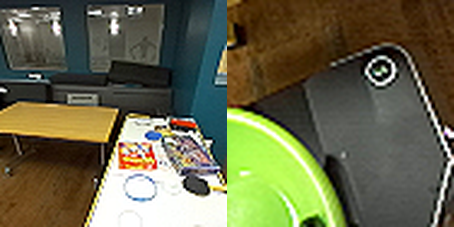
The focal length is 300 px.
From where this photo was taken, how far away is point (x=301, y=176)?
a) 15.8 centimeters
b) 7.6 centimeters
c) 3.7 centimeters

a

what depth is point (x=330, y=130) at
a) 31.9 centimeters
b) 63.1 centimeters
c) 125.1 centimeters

b

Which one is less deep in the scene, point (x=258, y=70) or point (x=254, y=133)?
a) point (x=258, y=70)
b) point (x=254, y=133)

b

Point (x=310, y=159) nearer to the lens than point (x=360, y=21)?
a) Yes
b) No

a

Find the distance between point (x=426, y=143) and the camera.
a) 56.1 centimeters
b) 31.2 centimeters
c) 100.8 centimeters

a

